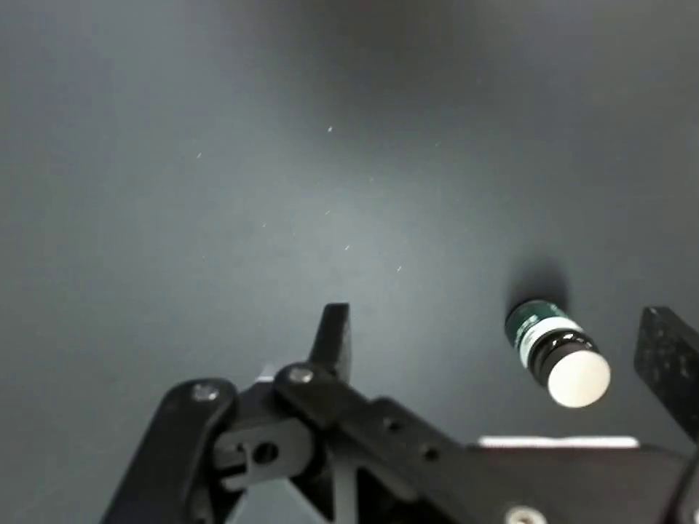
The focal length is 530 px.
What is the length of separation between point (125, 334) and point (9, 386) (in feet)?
0.43

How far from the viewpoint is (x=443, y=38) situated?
1.566 ft

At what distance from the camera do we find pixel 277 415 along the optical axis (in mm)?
111

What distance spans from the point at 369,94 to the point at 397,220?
0.398 feet

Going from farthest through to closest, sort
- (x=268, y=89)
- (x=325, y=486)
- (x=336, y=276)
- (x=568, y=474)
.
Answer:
1. (x=336, y=276)
2. (x=268, y=89)
3. (x=325, y=486)
4. (x=568, y=474)

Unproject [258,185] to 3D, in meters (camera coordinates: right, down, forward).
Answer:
(-0.085, -0.072, 0.514)

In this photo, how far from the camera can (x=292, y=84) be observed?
0.49 meters

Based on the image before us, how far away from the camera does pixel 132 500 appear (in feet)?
0.27

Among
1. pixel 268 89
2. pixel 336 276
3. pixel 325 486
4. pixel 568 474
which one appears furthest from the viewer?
pixel 336 276

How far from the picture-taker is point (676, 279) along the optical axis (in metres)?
0.54

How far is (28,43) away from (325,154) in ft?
0.85

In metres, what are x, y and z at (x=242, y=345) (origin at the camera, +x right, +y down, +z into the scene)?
(-0.109, 0.086, 0.562)

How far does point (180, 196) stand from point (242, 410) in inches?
17.19

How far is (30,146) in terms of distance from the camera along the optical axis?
50.1cm

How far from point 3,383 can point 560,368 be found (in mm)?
543

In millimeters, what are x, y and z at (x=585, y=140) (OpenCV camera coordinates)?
(230, -119, 503)

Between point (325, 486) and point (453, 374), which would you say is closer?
point (325, 486)

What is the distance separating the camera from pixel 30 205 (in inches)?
20.36

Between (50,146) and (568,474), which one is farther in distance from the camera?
(50,146)

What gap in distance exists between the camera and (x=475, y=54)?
482 mm

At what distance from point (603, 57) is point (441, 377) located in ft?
1.18

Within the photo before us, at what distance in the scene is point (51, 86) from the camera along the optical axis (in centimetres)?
48.6

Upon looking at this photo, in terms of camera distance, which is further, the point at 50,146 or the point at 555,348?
the point at 50,146
